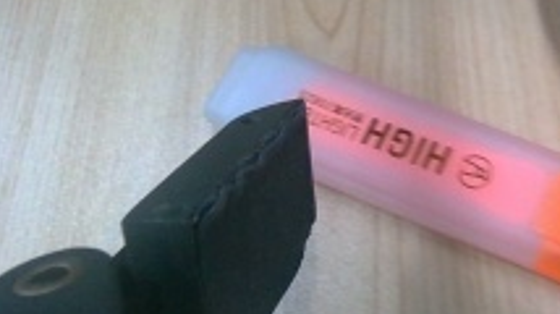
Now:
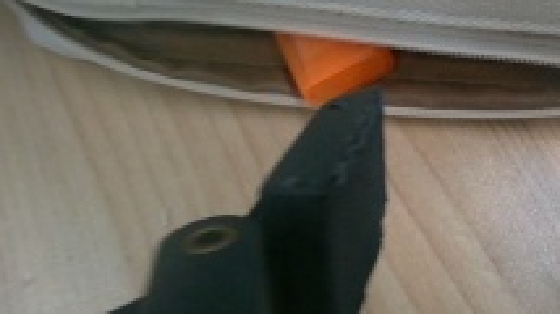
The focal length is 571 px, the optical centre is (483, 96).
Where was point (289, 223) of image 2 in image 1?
on the gripper
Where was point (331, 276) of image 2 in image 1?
on the gripper
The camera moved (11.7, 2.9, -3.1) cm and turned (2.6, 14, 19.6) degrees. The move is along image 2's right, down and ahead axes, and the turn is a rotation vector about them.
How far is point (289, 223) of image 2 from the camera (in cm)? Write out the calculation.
Same point in image 1: it moves with the camera, so can't triangulate
Depth ~ 6.8 cm
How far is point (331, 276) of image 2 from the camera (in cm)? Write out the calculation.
Same point in image 1: it moves with the camera, so can't triangulate
Depth ~ 7.0 cm
